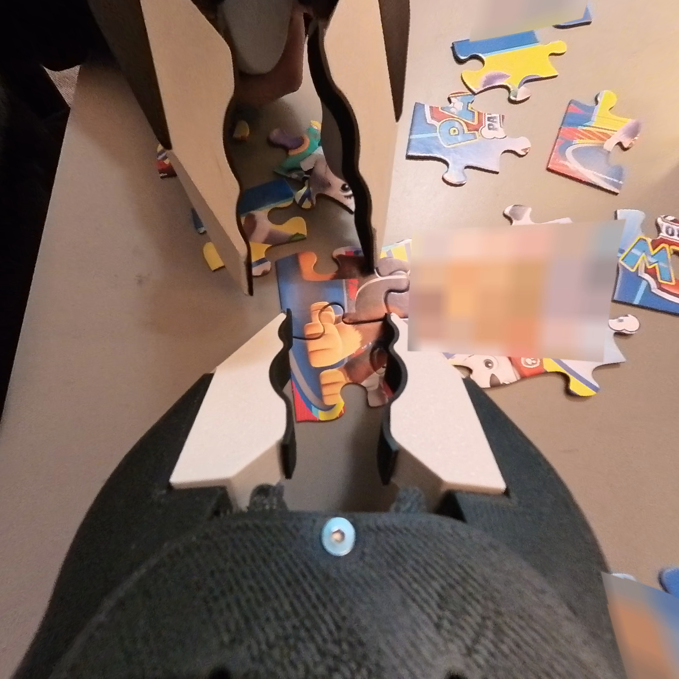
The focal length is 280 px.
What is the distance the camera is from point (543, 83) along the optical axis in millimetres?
190

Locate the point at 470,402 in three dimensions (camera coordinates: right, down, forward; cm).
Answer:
(3.8, 1.8, 8.2)

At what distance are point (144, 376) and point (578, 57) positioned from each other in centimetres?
34.3

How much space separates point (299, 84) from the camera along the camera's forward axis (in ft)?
0.509

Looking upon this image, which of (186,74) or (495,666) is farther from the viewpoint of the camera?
(186,74)

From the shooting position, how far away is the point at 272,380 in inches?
3.63

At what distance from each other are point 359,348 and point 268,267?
2.75 inches

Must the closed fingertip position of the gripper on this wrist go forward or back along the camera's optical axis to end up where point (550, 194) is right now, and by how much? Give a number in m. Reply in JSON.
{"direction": "forward", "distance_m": 0.020}

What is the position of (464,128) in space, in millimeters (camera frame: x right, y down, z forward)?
(80, -135, 182)

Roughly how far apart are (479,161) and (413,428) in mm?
182

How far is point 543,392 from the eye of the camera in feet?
0.489

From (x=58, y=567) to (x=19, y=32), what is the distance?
351 millimetres

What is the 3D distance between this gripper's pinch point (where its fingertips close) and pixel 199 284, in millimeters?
82

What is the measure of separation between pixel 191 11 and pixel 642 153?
251 mm

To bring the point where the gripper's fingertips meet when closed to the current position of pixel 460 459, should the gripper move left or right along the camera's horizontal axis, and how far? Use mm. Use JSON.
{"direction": "right", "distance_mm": 28}

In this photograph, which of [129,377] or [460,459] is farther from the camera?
[129,377]

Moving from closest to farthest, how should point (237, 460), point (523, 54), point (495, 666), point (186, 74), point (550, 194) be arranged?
1. point (495, 666)
2. point (237, 460)
3. point (186, 74)
4. point (550, 194)
5. point (523, 54)

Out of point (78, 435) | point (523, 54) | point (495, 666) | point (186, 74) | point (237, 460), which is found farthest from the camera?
point (523, 54)

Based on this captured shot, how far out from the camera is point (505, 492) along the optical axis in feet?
0.199

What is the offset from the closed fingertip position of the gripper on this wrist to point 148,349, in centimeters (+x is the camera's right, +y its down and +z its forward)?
(-10.4, 2.0, 0.3)

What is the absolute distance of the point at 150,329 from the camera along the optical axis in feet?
0.517

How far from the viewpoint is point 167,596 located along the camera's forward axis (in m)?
0.043

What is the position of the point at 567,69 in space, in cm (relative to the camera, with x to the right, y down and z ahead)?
(15.4, -18.2, 19.2)

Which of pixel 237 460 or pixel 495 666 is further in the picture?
pixel 237 460

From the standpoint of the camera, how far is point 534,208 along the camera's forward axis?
171 mm

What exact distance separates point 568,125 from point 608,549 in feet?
0.789

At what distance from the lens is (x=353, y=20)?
0.103 m
